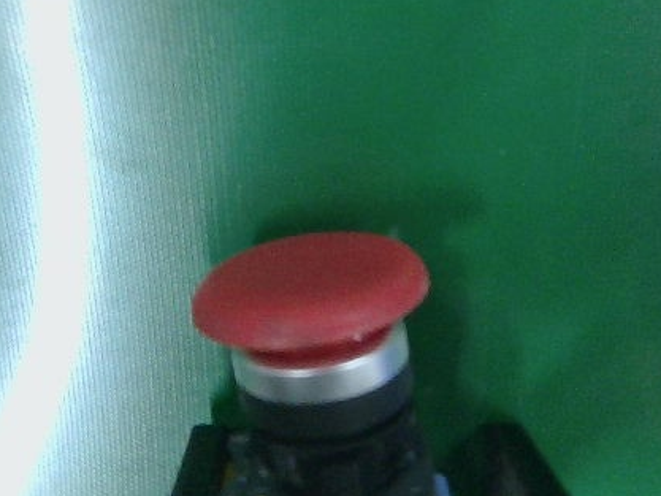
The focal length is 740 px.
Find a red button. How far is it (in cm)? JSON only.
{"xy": [319, 297], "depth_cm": 11.6}
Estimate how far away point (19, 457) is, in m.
0.155
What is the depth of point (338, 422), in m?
0.117
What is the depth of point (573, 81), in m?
0.126
